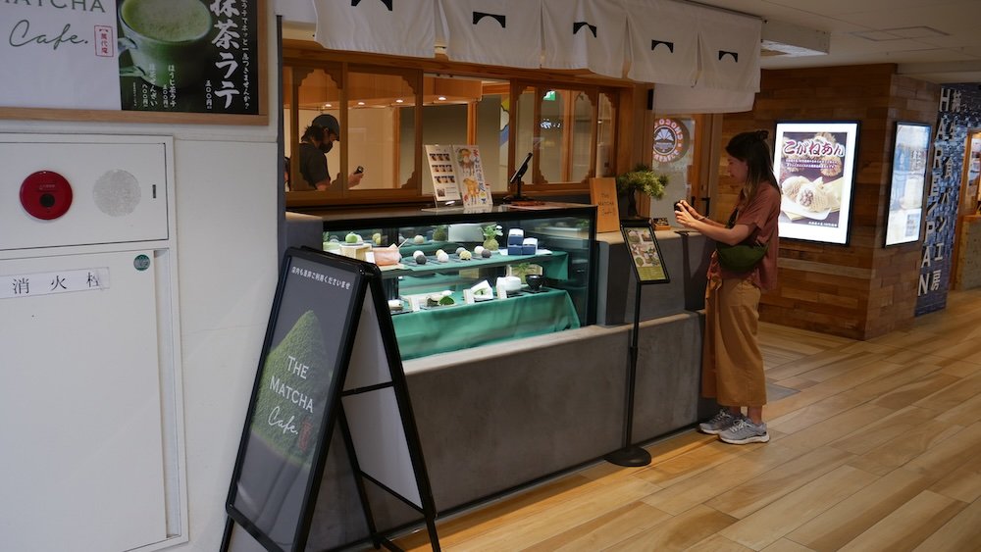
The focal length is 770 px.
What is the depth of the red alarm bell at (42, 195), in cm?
252.7
